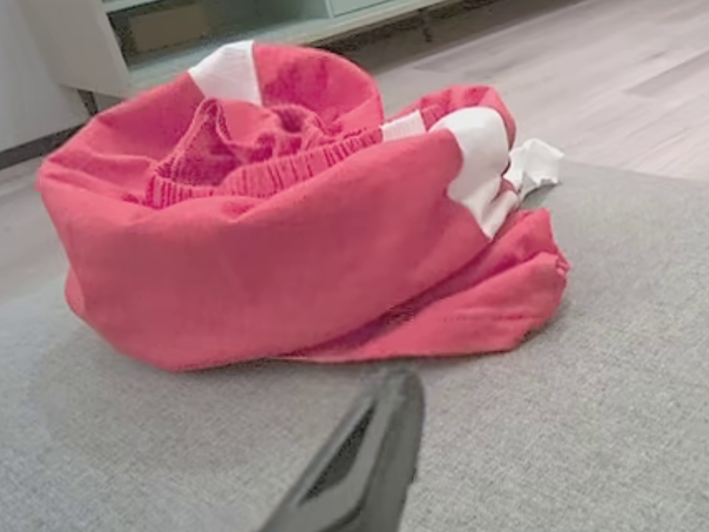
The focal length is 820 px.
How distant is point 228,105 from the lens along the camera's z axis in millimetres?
407

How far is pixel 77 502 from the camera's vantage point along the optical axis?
31.6 centimetres

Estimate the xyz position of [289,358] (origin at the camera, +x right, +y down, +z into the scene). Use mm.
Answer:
(-24, 36, 336)

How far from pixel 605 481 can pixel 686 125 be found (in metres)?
1.482

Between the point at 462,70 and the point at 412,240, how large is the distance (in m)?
2.017

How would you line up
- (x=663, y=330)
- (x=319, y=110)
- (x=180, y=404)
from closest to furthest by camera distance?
(x=663, y=330)
(x=180, y=404)
(x=319, y=110)

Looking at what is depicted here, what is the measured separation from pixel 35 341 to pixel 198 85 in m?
0.148

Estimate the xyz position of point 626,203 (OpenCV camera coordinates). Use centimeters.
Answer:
(14.2, -3.4, 41.9)

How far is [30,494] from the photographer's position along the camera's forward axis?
331 mm

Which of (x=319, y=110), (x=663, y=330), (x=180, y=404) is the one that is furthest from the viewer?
(x=319, y=110)

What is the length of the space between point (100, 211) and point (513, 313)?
0.160 meters

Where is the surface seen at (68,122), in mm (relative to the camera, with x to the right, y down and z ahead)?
(-682, -351, 2308)

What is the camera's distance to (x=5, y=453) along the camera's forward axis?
0.363 meters

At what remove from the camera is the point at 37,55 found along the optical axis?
7.366 ft

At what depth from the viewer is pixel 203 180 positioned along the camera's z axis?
1.321ft

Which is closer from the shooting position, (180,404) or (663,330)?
(663,330)

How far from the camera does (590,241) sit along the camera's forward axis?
0.380 metres

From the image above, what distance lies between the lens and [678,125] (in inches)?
61.55

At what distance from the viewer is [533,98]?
1.914 meters

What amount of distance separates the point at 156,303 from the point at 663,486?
0.205m

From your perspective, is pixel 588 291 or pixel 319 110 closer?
pixel 588 291

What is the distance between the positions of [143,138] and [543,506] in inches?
11.72
